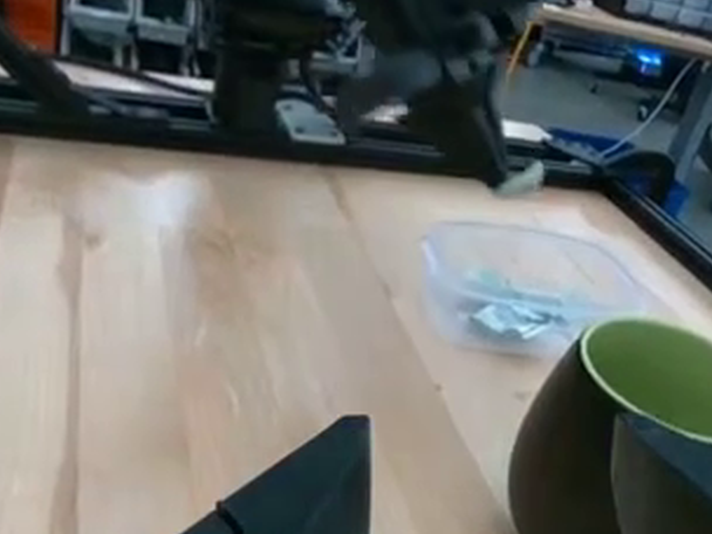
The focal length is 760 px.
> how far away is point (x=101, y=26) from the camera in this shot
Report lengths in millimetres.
Along the camera's viewing axis, point (x=101, y=26) is 2115 millimetres out.
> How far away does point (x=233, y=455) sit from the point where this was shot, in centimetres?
The camera sees point (x=233, y=455) at a depth of 35.2 centimetres.
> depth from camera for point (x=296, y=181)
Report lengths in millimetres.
Seen from the camera, point (x=296, y=181) lies at a depth of 634 millimetres.
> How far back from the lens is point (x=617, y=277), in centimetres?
The distance from the camera to point (x=617, y=277) is 59.6 centimetres.
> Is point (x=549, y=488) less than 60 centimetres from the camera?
yes
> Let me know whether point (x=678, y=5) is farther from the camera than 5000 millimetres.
no
